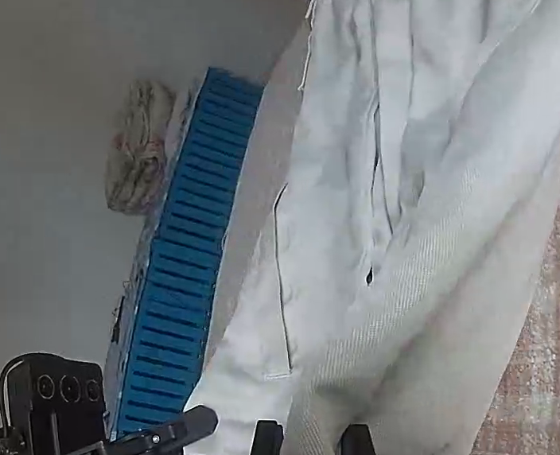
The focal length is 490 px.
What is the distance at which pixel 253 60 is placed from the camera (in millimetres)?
2125

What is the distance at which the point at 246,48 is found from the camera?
2.061 meters

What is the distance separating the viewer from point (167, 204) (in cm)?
194.2

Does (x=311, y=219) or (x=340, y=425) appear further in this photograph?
(x=311, y=219)

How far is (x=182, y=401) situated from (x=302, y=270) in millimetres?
1588

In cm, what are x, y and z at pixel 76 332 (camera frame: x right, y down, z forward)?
(-104.9, 50.8, 232.8)

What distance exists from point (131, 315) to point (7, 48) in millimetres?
1512

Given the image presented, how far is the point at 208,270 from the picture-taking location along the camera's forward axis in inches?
75.47

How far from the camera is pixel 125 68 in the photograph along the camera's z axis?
2.257 m

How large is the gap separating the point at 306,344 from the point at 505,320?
14.9 cm

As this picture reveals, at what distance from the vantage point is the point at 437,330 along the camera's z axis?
5.42 inches

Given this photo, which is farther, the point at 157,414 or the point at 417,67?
the point at 157,414

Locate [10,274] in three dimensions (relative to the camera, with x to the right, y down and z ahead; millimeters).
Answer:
(-1393, 195, 2264)

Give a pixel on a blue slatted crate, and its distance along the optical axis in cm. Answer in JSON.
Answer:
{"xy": [189, 247], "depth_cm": 191.8}

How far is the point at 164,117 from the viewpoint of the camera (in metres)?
2.289

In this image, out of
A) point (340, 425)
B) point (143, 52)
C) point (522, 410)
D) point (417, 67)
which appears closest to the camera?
point (340, 425)

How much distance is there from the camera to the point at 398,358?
0.133 meters
